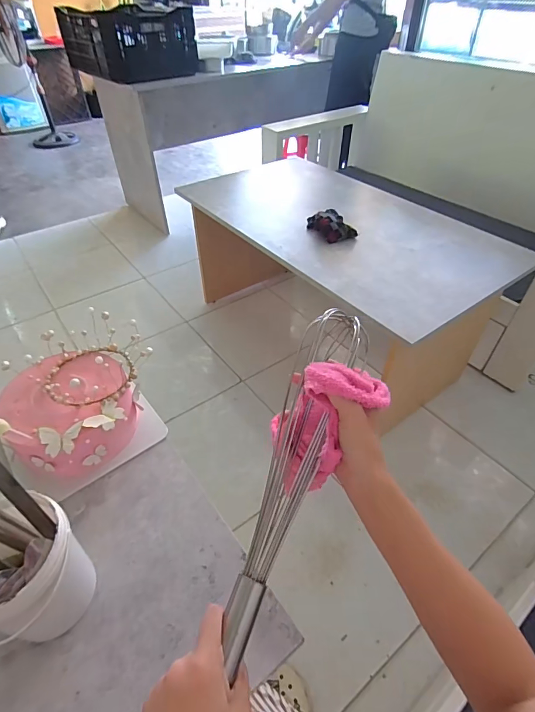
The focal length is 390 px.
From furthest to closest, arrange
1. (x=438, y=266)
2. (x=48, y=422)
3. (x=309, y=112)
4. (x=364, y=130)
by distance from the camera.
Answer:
(x=309, y=112)
(x=364, y=130)
(x=438, y=266)
(x=48, y=422)

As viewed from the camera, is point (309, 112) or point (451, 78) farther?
point (309, 112)

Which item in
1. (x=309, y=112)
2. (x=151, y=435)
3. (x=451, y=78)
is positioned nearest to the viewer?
(x=151, y=435)

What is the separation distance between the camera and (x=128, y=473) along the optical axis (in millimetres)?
570

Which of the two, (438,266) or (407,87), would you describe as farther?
(407,87)

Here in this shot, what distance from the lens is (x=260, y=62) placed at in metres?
2.105

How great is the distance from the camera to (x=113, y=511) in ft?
1.713

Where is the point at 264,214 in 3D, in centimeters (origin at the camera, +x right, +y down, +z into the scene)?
(-0.8, -43.3, 119.2)

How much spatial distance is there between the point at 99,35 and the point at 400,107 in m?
1.285

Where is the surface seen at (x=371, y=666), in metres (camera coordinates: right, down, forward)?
(0.210, 0.629, 0.787)

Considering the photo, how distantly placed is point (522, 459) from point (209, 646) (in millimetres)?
1241

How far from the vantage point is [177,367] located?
1.368m

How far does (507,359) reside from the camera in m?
1.272

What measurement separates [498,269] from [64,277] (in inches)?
66.15

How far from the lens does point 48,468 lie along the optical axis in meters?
0.529

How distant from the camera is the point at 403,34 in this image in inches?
84.32

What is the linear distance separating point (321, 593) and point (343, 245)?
0.862 metres

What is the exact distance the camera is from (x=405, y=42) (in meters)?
2.153

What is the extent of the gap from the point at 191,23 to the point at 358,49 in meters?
0.811

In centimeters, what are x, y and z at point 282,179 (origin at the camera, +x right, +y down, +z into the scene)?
(5.7, -68.1, 149.8)

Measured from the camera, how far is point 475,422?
4.303ft

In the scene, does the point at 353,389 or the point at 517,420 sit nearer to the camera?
the point at 353,389

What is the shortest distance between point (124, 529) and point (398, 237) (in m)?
0.971
